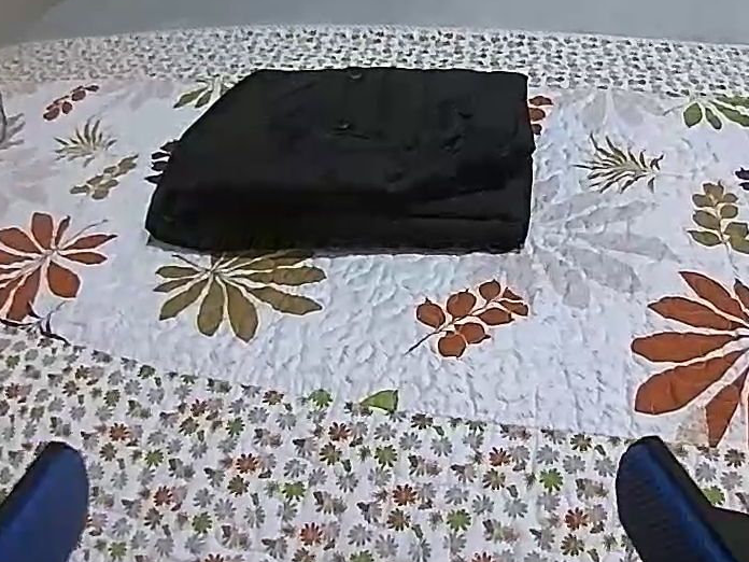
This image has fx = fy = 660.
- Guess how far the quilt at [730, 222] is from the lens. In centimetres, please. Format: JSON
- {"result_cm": 49.7}
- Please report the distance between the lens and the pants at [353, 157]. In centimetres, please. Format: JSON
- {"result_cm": 53.4}
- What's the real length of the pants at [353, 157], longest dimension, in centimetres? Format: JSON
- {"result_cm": 31.6}
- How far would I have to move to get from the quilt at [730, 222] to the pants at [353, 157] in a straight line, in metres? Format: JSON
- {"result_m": 0.327}
